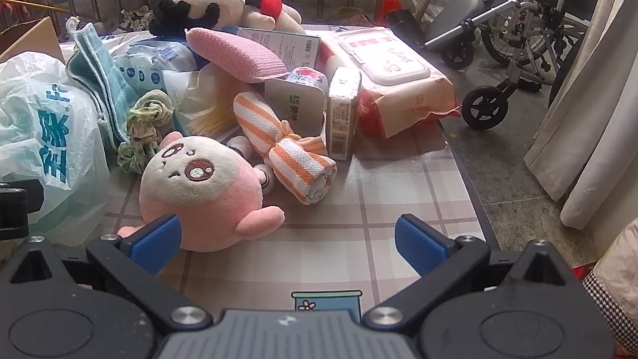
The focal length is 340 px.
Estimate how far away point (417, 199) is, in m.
0.31
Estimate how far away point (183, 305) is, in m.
0.06
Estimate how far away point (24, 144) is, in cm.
18.6
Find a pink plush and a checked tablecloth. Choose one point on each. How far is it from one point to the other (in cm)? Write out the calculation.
Pink plush: pixel (201, 193), depth ≈ 20.4 cm
Checked tablecloth: pixel (349, 188), depth ≈ 31.6 cm
Gap across the image ≈ 11.5 cm
Depth gap = 31.6 - 20.4 = 11.2 cm
Distance = √(gap across the image² + depth gap²) = √(11.5² + 11.2²) = 16.1 cm
